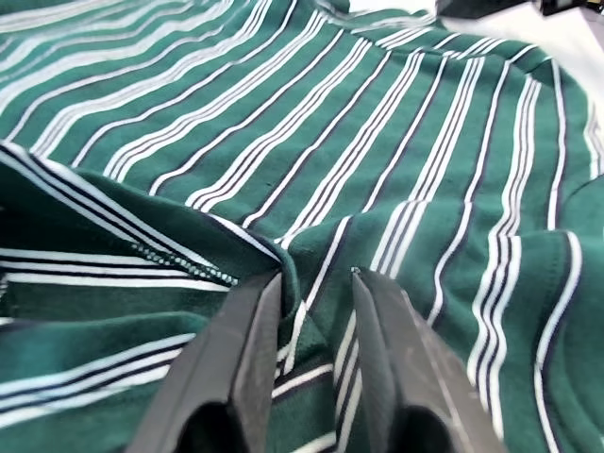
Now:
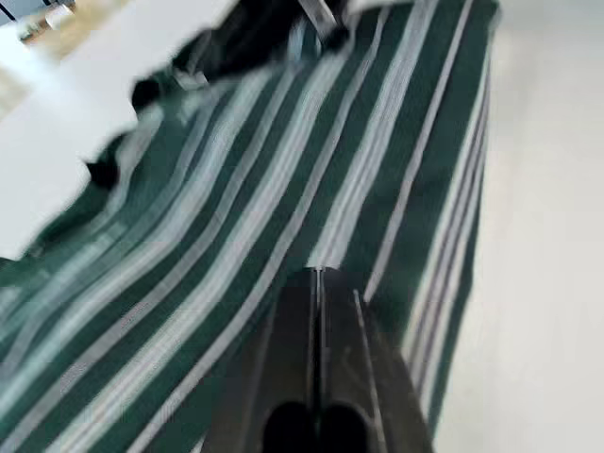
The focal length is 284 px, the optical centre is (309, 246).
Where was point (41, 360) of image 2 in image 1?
out of view
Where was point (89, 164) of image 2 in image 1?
out of view
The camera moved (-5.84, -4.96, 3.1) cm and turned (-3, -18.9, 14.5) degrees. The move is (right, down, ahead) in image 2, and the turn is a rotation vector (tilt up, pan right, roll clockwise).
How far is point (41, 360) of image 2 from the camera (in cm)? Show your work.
Match in image 1: out of view, so can't triangulate
Depth ≈ 13.8 cm
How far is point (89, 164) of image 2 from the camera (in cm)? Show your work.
Match in image 1: out of view, so can't triangulate
Depth ≈ 25.6 cm
